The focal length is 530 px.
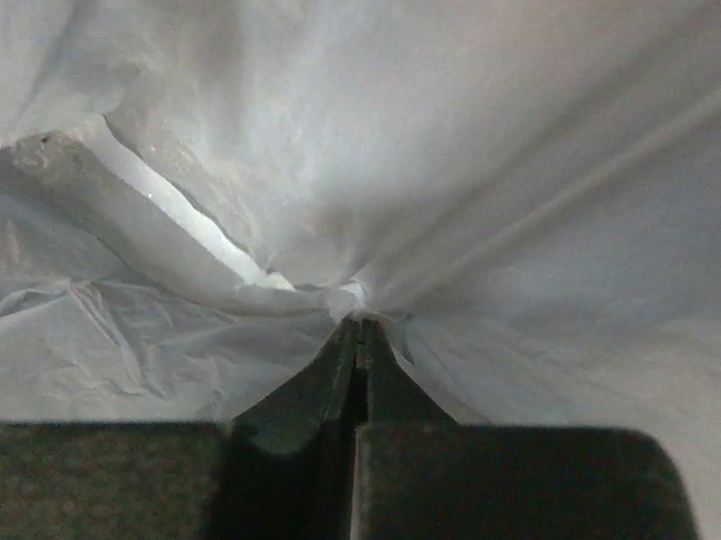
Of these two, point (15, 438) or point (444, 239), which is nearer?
point (15, 438)

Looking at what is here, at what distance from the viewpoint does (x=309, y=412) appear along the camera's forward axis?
0.276 feet

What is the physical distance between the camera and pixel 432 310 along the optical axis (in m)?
0.16

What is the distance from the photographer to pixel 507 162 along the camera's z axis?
5.58 inches

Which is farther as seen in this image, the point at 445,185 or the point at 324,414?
the point at 445,185

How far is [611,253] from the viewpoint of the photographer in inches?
5.71

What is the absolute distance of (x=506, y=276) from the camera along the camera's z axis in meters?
0.15

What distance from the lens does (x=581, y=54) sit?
12.9 cm

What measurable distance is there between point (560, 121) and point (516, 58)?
2.0cm

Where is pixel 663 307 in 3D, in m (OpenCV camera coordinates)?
(0.085, 0.010, 0.145)

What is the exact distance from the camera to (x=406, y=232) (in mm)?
154

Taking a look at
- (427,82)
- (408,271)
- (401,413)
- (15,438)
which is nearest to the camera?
(15,438)

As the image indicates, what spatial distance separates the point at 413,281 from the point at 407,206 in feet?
0.08

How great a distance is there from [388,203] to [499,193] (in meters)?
0.03

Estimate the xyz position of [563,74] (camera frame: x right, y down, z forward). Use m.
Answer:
(0.051, -0.049, 0.131)

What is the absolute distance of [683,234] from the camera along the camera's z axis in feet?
0.46

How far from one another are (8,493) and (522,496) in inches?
1.18

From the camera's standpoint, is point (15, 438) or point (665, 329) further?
point (665, 329)

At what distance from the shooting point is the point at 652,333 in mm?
148

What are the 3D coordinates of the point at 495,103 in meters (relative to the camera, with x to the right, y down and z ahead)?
(0.035, -0.044, 0.137)

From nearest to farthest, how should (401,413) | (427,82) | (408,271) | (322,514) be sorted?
(322,514)
(401,413)
(427,82)
(408,271)

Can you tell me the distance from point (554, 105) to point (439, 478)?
125mm

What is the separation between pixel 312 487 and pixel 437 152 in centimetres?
11.0
